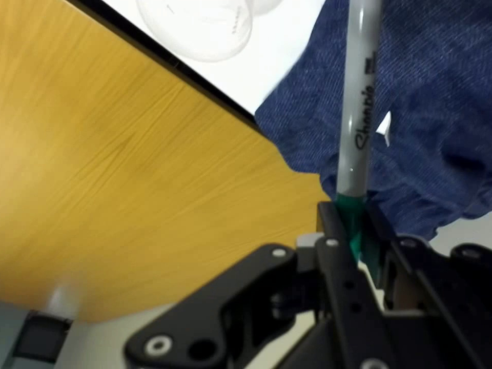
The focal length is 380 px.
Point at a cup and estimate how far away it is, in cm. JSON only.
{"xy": [198, 30], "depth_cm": 32.3}
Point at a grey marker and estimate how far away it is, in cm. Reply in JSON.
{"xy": [357, 103], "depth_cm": 14.6}
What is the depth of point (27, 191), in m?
0.853
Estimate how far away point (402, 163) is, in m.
0.414
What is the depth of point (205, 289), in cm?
10.3
